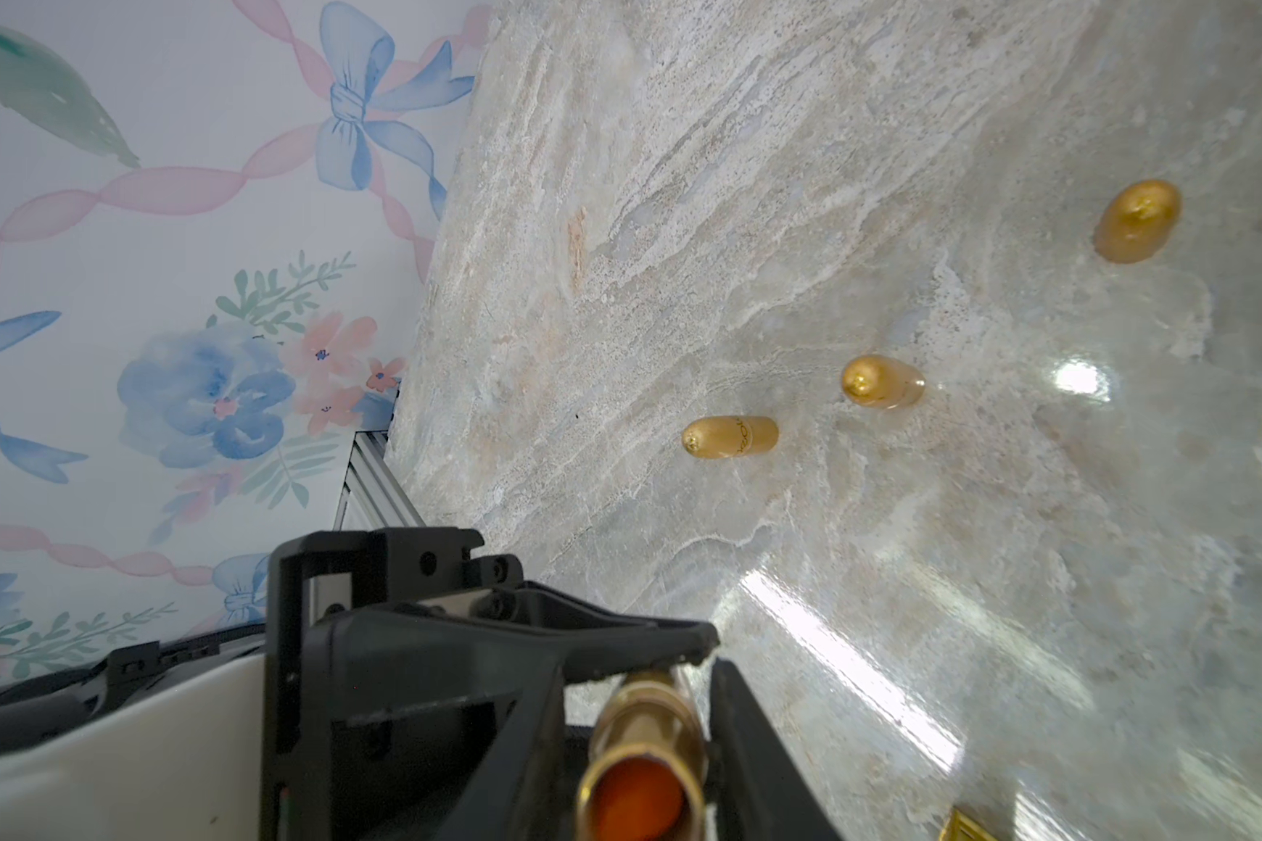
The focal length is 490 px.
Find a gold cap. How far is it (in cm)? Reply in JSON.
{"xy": [1140, 217], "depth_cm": 15.3}
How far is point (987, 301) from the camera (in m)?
0.205
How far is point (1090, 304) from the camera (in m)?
0.186
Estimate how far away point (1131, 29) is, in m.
0.179
